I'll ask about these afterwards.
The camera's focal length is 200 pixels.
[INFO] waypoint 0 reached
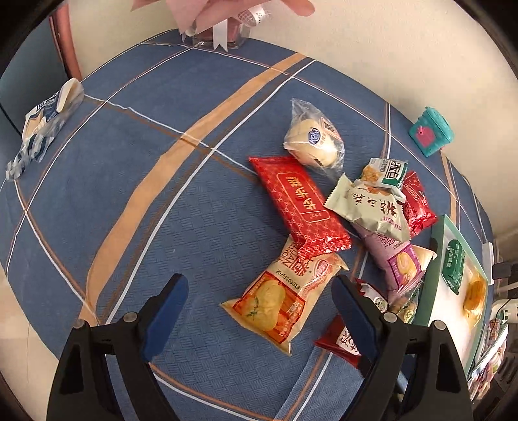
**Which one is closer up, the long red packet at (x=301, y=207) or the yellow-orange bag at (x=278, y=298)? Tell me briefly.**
The yellow-orange bag is closer to the camera.

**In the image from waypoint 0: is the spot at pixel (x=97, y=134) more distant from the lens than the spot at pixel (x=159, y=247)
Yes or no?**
Yes.

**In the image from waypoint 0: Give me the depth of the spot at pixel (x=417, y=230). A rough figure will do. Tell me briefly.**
I'd say 0.19 metres.

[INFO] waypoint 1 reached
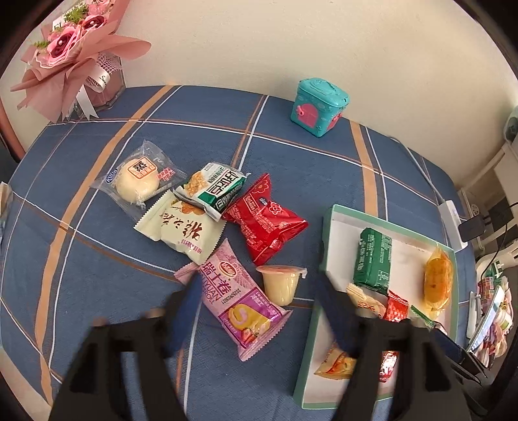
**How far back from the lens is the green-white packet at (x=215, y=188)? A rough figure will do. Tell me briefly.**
0.21 metres from the camera.

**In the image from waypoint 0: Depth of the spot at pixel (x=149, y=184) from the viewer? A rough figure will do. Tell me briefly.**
I'd say 0.18 metres.

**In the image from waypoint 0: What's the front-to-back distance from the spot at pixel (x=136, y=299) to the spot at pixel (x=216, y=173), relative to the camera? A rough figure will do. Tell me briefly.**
0.05 metres behind.

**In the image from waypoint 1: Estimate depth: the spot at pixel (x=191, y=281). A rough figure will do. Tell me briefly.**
Roughly 0.09 metres.

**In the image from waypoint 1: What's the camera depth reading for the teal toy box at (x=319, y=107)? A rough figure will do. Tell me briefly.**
Estimated at 0.27 metres.

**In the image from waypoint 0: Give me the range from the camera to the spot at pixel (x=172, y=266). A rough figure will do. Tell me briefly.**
Depth: 0.16 metres.

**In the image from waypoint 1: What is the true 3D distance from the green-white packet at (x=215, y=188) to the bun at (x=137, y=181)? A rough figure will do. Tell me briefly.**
Roughly 0.09 metres in a straight line.

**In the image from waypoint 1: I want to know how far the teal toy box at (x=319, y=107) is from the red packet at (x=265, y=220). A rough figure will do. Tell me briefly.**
Roughly 0.22 metres.

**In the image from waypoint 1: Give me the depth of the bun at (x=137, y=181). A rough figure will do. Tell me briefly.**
Its depth is about 0.18 metres.

